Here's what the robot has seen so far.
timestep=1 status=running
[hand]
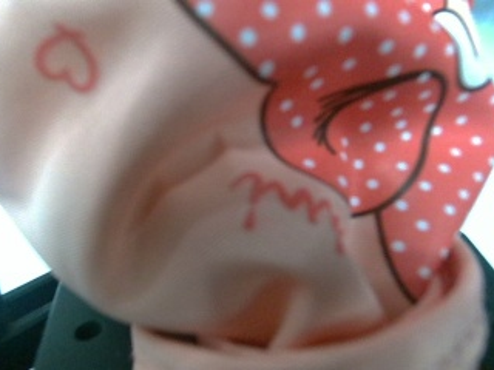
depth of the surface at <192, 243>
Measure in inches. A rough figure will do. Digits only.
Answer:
2
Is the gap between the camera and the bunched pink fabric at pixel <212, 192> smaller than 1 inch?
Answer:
no
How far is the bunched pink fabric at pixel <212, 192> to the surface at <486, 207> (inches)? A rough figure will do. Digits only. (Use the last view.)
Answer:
7
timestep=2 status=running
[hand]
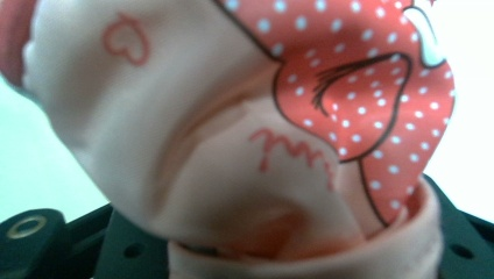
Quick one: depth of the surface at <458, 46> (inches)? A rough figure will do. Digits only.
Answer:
13
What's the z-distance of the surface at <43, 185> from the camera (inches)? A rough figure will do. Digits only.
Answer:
10
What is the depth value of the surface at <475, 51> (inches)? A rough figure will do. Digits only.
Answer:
13
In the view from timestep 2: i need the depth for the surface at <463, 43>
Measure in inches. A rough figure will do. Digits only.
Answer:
13
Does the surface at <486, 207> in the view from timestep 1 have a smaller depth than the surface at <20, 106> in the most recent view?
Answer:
yes
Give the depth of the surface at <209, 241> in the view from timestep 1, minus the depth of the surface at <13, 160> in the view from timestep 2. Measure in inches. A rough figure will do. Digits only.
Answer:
-8
